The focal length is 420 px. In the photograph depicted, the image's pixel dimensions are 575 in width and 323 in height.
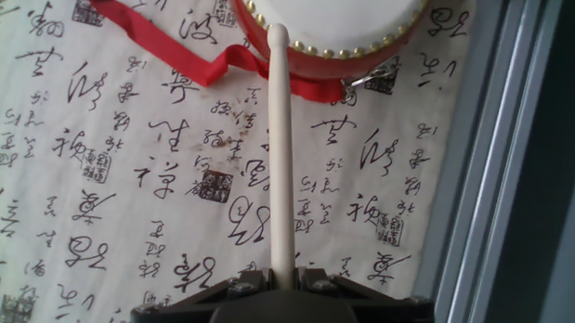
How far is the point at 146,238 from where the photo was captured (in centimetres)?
44.1

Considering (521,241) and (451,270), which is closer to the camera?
(451,270)

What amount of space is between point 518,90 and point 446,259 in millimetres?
192

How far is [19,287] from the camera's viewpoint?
44.3 cm

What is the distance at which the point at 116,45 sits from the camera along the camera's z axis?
44.4 cm

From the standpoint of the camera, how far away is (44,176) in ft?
1.46

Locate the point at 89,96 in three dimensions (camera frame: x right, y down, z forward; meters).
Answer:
(-0.208, -0.068, 0.444)

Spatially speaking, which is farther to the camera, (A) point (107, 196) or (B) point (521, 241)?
(B) point (521, 241)

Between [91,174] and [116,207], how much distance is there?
0.144ft

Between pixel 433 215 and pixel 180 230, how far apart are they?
26.5cm

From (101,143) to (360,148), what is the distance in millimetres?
272

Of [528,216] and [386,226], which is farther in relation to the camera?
[528,216]

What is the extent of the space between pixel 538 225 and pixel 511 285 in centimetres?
8.5

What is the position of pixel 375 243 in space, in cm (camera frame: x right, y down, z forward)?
(9.1, 8.5, 43.4)

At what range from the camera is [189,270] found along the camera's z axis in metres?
0.44

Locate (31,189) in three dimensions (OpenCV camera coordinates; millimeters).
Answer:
(-269, 30, 445)

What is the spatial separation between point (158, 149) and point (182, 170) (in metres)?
0.03

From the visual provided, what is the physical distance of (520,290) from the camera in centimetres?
49.9

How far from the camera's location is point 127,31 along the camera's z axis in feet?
1.45

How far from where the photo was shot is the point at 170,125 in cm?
44.2

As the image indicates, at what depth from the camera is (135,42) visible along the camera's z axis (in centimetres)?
44.3
